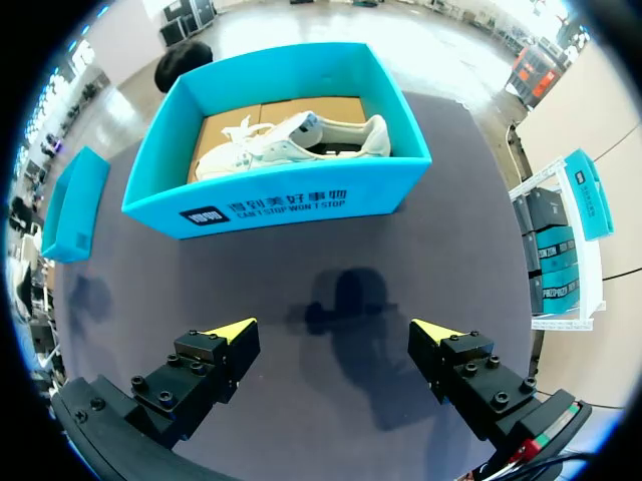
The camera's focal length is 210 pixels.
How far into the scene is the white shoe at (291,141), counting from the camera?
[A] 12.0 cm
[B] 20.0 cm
[B] 20.0 cm
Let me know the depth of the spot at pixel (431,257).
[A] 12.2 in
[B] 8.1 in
[A] 12.2 in
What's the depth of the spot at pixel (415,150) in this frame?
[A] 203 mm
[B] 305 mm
[A] 203 mm
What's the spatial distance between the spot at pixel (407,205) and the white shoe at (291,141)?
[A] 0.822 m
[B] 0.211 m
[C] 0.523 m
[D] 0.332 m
[B] 0.211 m
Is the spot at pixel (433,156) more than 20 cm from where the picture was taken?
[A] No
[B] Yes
[B] Yes
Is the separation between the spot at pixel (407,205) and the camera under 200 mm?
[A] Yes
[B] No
[B] No
